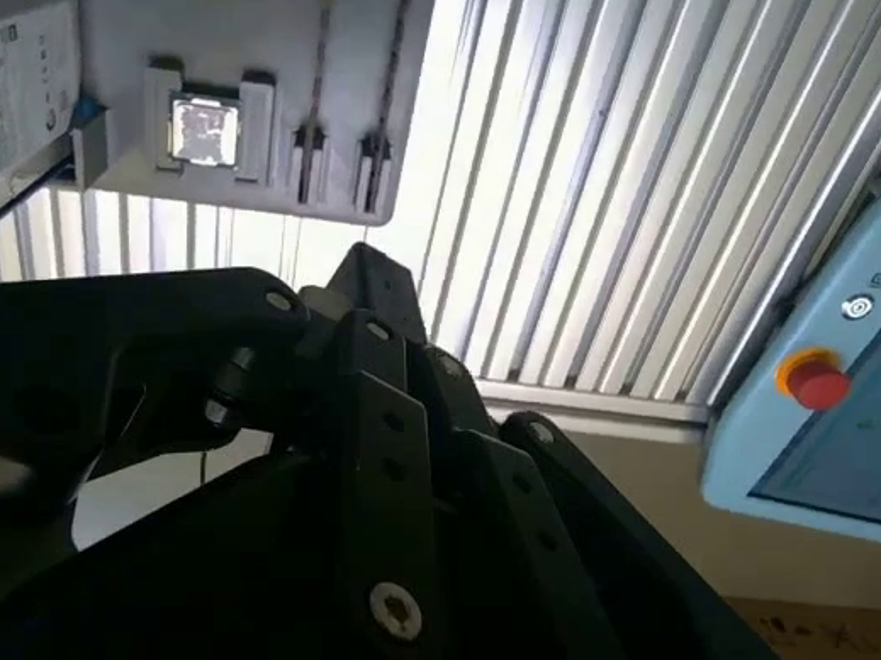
Question: In the picture, is the square silver processor chip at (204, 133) further left or further right than the red button?
Answer: left

Question: Can you confirm whether the square silver processor chip is narrower than 2 in? Write 1 for yes and 0 for no.
Answer: 1

Question: Can you confirm whether the red button is narrower than 0.54 in? Write 1 for yes and 0 for no.
Answer: 0

